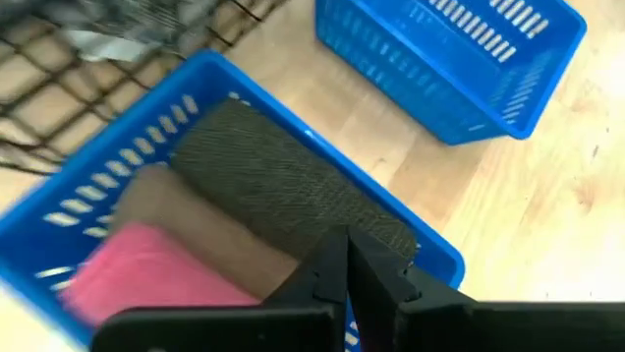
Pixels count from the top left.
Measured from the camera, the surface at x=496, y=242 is 21.1 centimetres away.
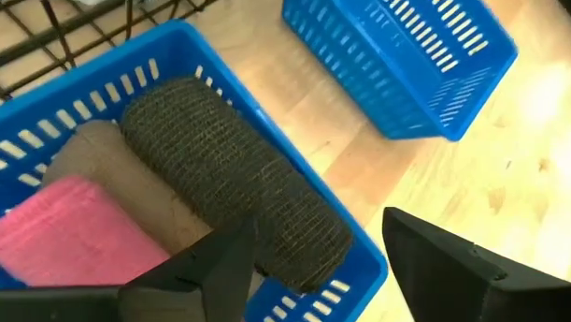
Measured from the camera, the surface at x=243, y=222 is 9.2 centimetres away.
